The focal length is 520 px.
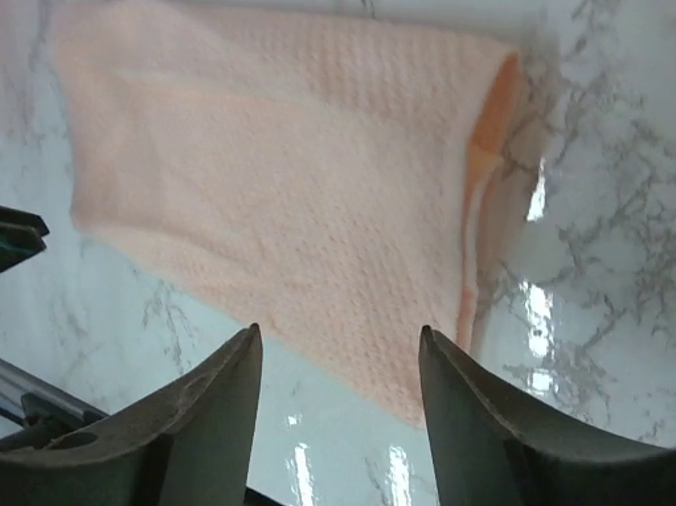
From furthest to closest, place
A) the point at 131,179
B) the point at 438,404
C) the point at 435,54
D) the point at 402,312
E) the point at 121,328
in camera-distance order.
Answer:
the point at 121,328, the point at 131,179, the point at 402,312, the point at 435,54, the point at 438,404

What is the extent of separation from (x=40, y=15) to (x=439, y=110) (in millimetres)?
332

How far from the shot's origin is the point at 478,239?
178mm

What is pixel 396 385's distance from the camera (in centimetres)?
21.8

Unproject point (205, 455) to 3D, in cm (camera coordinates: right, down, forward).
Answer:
(-2.3, 3.6, 9.1)

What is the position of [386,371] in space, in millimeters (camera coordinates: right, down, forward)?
(21, 51, 220)

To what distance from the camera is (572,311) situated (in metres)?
0.165

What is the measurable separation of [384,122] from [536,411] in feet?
0.409

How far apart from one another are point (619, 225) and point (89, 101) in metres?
0.290

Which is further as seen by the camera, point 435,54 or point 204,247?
point 204,247

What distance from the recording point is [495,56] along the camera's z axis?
15.6 cm

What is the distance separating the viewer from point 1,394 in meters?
0.653

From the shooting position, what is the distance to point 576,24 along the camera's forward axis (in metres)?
0.148

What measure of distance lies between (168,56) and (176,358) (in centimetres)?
18.9

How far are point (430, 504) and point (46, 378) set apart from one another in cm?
46.2

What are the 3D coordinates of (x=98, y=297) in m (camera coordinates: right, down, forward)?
(-0.186, 0.035, 0.402)

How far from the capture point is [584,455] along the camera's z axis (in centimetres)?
6.0

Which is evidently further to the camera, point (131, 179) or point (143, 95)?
point (131, 179)

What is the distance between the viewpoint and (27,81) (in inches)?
15.88

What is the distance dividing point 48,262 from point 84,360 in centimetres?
9.1

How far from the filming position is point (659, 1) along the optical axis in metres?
0.134

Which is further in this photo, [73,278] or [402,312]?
[73,278]

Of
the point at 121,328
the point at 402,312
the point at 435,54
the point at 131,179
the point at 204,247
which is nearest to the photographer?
the point at 435,54
